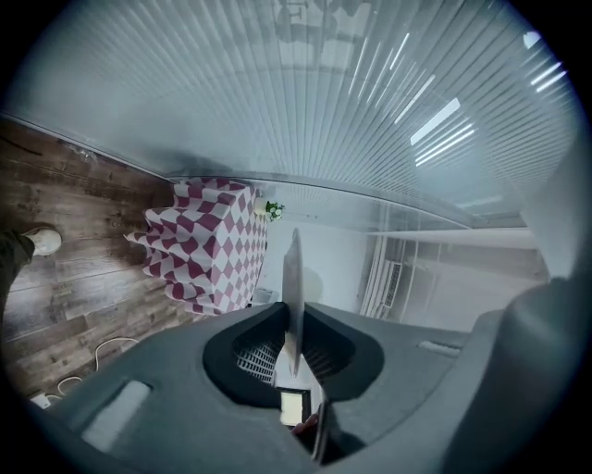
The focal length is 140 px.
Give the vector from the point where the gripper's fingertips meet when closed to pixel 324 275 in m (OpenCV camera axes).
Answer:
(0.674, 0.839, 2.980)

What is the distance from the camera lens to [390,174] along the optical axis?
0.457m

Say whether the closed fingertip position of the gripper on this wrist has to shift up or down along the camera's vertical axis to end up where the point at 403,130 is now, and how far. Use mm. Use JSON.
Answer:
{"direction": "up", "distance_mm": 311}

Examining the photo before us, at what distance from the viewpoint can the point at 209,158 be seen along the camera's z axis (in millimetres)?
528

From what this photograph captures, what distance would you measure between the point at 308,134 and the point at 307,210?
1.146 metres

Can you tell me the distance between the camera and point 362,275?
10.057ft

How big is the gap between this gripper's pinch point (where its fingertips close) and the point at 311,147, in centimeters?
46.6

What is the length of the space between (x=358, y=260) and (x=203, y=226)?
320.9cm

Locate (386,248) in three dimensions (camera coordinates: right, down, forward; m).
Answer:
(2.021, 0.264, 2.743)

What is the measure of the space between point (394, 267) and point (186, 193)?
3.070m

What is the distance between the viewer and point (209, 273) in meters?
0.452

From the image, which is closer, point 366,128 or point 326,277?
point 366,128

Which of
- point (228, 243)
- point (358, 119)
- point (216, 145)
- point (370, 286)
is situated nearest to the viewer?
point (358, 119)

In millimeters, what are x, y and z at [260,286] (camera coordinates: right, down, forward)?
(-820, 1205, 3197)

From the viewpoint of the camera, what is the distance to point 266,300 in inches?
122.47

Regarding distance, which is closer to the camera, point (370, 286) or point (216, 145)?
point (216, 145)

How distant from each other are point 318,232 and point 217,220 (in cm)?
264.2

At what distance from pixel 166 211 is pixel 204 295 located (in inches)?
14.93

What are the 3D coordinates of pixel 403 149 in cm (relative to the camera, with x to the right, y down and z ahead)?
(31.4, -25.1, 30.0)

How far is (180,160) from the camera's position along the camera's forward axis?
1.727ft

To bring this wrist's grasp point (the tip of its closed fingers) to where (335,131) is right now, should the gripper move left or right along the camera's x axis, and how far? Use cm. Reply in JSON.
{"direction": "right", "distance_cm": 10.2}

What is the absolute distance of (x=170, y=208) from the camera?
458 millimetres

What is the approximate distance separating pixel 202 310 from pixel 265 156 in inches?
29.13

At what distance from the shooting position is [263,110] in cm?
26.9

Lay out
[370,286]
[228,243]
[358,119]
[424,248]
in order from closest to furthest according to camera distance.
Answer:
[358,119] < [228,243] < [424,248] < [370,286]

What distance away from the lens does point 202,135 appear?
0.361 meters

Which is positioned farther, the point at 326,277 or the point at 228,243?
the point at 326,277
